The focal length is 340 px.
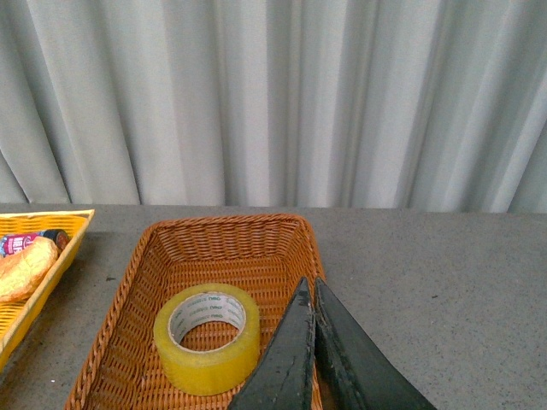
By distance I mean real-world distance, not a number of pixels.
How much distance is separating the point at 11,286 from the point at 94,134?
0.28 meters

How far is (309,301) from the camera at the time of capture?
8.5 cm

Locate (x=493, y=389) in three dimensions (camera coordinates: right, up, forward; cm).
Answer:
(23.2, -19.0, 35.6)

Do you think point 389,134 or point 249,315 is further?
point 389,134

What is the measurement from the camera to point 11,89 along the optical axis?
550mm

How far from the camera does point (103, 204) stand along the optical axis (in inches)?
26.95

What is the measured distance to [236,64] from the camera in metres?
0.56

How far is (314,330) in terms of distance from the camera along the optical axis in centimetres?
8.0

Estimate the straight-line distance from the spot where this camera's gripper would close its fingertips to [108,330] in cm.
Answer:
31.3

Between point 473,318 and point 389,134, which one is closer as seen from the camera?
point 473,318

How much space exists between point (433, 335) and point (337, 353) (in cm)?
41.1

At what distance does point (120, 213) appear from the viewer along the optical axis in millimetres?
659

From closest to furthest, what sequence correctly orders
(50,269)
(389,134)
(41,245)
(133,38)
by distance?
1. (50,269)
2. (41,245)
3. (133,38)
4. (389,134)

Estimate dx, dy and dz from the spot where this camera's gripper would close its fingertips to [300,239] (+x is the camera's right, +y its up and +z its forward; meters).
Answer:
(0.030, -0.021, 0.391)

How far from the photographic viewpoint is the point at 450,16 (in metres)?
0.52

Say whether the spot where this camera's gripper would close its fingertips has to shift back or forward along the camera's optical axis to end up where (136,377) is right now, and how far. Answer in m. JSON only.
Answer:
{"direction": "forward", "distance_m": 0.250}

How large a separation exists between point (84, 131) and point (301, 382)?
638 mm

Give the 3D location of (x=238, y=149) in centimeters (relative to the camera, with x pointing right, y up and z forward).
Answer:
(-6.6, 11.3, 63.7)

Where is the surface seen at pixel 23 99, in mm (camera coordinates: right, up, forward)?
(-421, 185, 567)

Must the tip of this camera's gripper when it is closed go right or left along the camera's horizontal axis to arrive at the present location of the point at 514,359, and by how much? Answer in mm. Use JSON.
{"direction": "right", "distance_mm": 268}

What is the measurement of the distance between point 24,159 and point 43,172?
0.123 ft

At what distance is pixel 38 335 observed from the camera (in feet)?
1.36

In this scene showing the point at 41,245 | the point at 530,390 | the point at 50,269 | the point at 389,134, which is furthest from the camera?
the point at 389,134

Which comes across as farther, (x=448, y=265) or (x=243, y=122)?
(x=243, y=122)

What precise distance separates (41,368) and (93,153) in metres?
0.37

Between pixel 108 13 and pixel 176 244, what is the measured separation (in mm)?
369

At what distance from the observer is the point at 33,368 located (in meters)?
0.38
